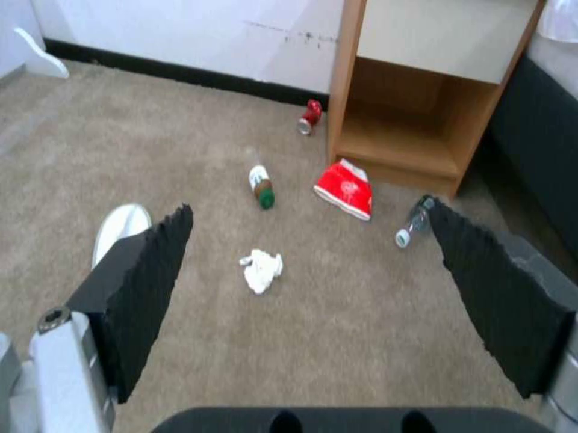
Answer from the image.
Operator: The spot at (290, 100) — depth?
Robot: 112 cm.
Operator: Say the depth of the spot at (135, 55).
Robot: 109 cm.
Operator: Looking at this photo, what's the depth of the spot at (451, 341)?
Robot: 61 cm.
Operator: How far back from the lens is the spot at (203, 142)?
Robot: 91 cm.
